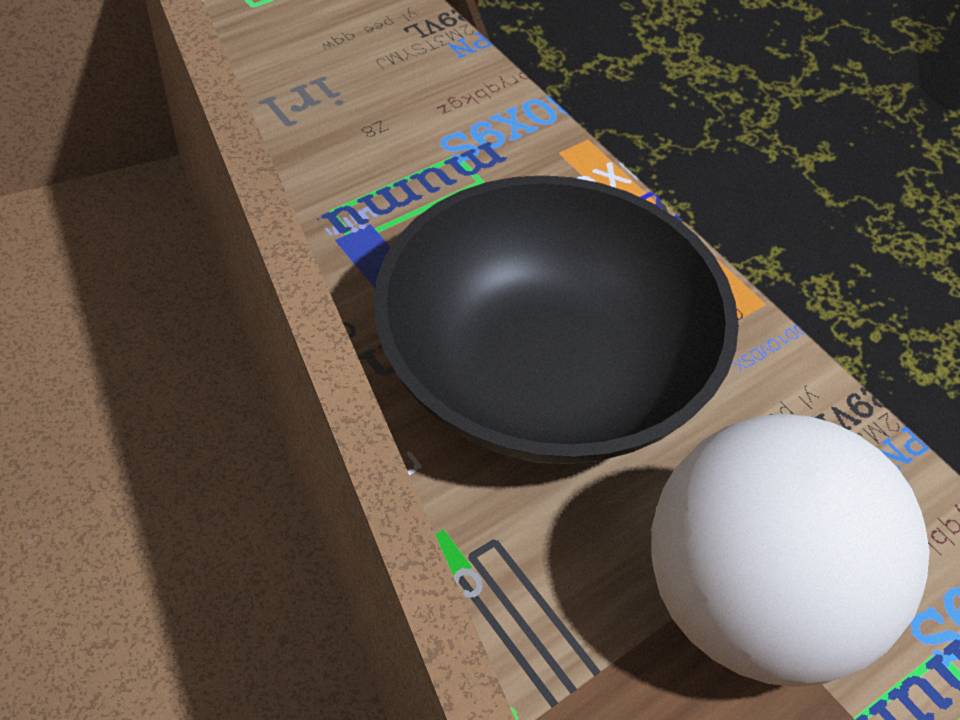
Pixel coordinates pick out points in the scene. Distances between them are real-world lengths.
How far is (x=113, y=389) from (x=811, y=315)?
1.253 metres

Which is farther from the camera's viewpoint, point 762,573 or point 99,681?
point 99,681

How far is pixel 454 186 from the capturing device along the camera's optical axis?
321 millimetres

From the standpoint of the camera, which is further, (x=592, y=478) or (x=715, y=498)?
(x=592, y=478)

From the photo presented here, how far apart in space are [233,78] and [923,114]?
162.4 centimetres

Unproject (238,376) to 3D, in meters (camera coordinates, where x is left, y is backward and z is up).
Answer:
(0.058, -0.273, -0.004)

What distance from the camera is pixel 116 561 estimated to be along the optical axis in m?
0.242

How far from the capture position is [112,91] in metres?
0.295

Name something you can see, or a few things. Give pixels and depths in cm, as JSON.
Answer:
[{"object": "ball", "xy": [789, 550], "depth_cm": 19.9}]

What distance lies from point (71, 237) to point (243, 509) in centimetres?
9.8

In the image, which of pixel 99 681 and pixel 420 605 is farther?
pixel 99 681

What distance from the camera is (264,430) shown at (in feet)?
0.867

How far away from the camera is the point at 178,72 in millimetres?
251

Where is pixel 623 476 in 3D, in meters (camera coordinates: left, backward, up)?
(-0.034, -0.265, -0.027)

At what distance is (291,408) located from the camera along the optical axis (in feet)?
0.746

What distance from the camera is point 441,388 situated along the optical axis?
0.267 m

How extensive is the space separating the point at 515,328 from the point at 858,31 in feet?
5.521

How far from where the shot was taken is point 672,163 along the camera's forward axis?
1.573 m
